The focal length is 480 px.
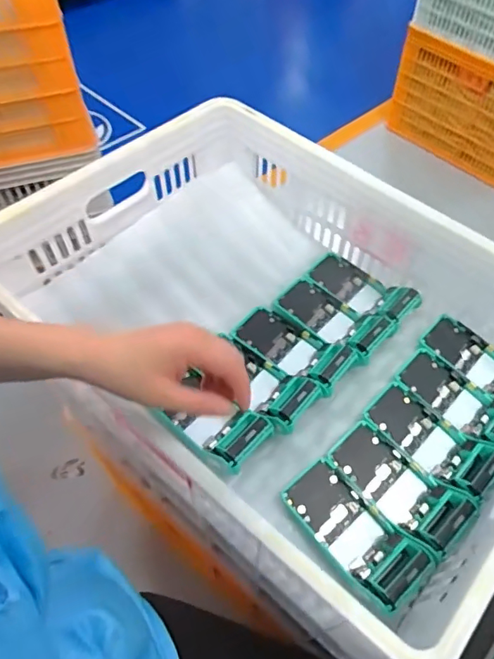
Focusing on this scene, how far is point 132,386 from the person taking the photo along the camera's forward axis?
393mm

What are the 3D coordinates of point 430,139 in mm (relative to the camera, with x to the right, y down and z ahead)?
(842, -861, 2201)

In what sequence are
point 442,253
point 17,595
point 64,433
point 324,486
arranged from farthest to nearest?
point 64,433 > point 442,253 > point 324,486 > point 17,595

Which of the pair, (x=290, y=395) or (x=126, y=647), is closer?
(x=126, y=647)

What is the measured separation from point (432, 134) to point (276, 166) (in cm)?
170.6

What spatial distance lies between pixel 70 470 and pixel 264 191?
35.06 inches

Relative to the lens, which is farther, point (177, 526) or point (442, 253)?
point (177, 526)

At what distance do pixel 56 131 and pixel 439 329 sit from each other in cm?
85.7

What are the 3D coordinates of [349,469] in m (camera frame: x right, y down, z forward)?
(0.126, 0.171, 0.566)

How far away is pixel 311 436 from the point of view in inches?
24.07

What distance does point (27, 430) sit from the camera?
41.64 inches

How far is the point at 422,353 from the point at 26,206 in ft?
1.80

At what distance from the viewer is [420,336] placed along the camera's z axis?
681mm

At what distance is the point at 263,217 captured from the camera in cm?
83.7

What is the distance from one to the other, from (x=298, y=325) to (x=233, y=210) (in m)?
0.25

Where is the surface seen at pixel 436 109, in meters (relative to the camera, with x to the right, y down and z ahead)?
(0.824, -0.949, 2.104)

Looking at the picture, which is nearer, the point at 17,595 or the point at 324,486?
the point at 17,595

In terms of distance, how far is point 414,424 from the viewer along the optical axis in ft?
1.95

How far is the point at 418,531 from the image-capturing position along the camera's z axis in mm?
504

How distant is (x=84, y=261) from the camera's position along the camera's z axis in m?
0.73

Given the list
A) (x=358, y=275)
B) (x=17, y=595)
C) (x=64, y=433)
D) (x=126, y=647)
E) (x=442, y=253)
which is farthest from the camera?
(x=64, y=433)

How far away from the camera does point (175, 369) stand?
1.295ft

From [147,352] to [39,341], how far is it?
0.276 feet
